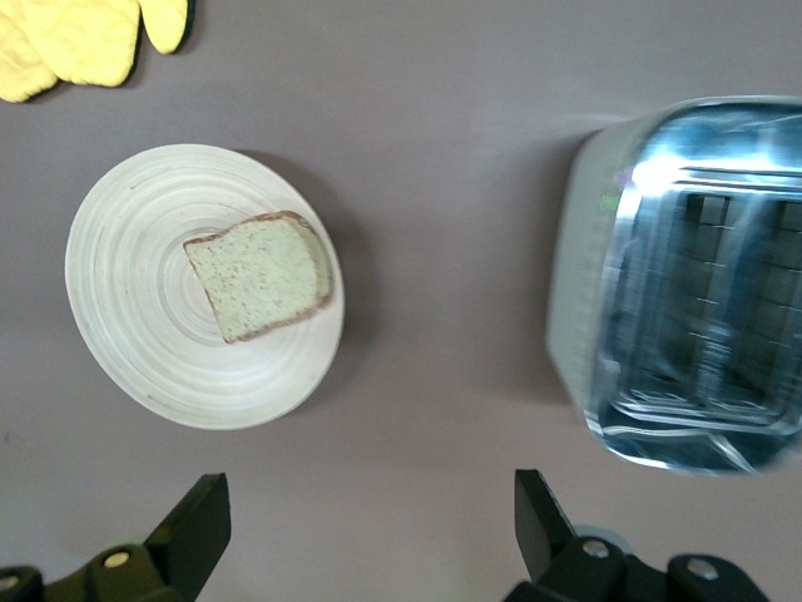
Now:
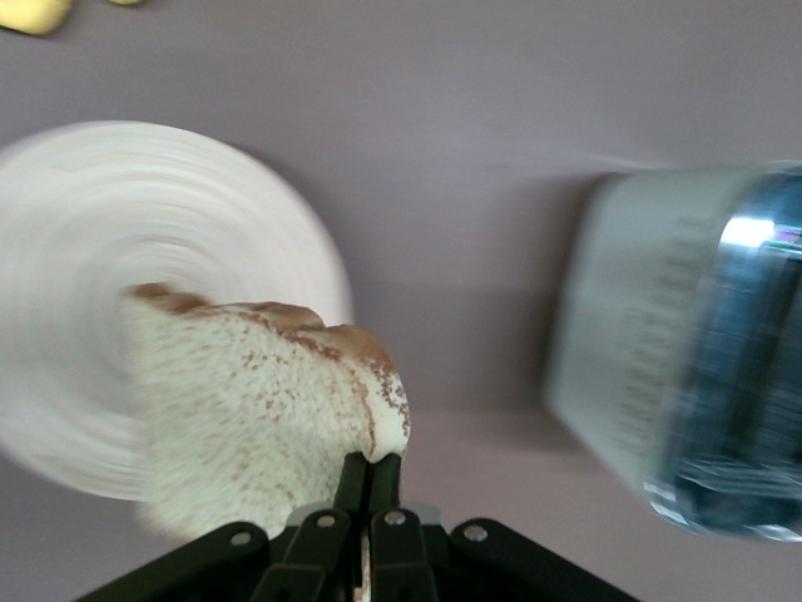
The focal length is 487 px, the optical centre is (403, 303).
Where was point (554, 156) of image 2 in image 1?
[535, 119]
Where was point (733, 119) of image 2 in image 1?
[739, 52]
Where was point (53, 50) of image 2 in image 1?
[126, 97]
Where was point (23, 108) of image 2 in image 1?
[111, 143]
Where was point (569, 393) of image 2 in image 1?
[552, 342]
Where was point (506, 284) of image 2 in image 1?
[501, 245]
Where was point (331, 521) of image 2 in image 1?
on the gripper
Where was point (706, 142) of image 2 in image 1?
[706, 81]
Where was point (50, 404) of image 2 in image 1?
[148, 360]
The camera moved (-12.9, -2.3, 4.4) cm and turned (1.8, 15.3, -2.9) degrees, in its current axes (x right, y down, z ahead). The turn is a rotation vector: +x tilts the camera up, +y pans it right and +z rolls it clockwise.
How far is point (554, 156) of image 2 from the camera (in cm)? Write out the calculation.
In image 1: (535, 119)
Lens distortion: small
With the camera's turn undone = (535, 119) rotated by (-1.8, -15.3, 2.9) degrees = (409, 146)
Disparity in x = 409 - 554 = -145 px
Pixels from centre = 409 - 403 = 6 px
Depth = (focal length × move right - pixels from centre × move ahead) / disparity = (487 × (-12.9) - 6 × 4.4) / (-145) = (-6282.3 - 26.4) / (-145) = -6308.7 / (-145) = 43.5 cm
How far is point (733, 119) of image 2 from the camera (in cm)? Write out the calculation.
In image 1: (739, 52)
Lens distortion: small
With the camera's turn undone = (739, 52) rotated by (-1.8, -15.3, 2.9) degrees = (580, 114)
Disparity in x = 580 - 733 = -153 px
Pixels from centre = 580 - 403 = 177 px
Depth = (focal length × move right - pixels from centre × move ahead) / disparity = (487 × (-12.9) - 177 × 4.4) / (-153) = (-6282.3 - 778.8) / (-153) = -7061.1 / (-153) = 46.2 cm
